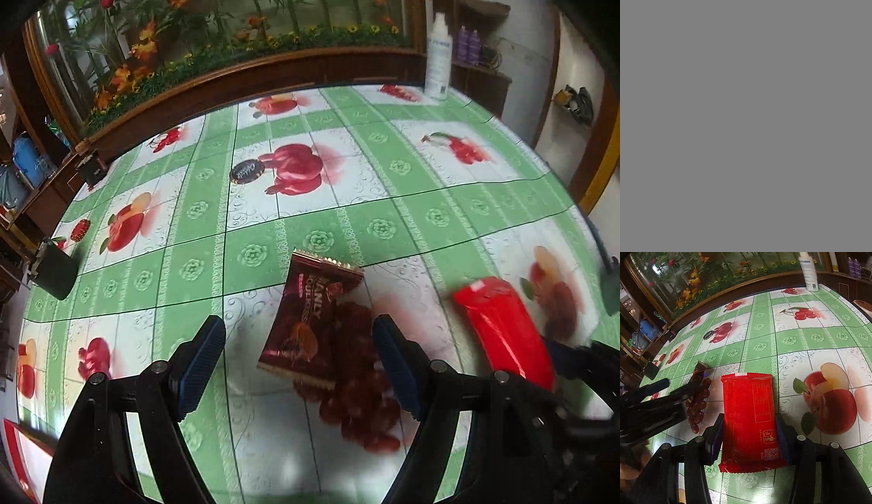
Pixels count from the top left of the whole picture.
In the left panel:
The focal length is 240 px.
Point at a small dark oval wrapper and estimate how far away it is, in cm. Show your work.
Pixel: (247, 170)
Edge pixels: (229, 180), (263, 163)
Size in the image = √((263 − 229)² + (180 − 163)²) = 38 px
Physical size ≈ 3.8 cm
Distance = focal length × physical size / size in the image = 240 × 3.8 / 38 = 24.0 cm
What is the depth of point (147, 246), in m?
0.20
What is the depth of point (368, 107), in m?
0.29
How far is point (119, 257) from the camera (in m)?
0.20
